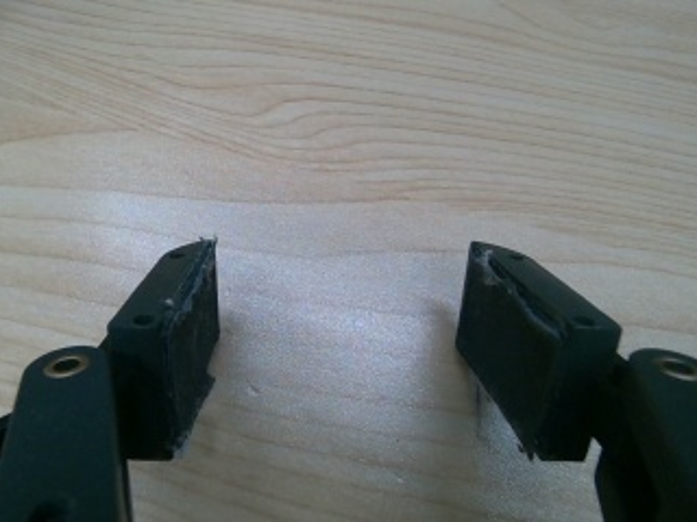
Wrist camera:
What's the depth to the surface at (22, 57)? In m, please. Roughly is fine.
Approx. 0.15 meters.
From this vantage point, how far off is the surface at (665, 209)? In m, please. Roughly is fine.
Approx. 0.14 meters.
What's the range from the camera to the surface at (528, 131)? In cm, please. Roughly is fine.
Approx. 15 centimeters.
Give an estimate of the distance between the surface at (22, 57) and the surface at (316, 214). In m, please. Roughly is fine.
Approx. 0.11 meters.
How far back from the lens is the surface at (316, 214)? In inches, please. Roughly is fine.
Approx. 5 inches.
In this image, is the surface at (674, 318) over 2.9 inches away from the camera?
Yes.
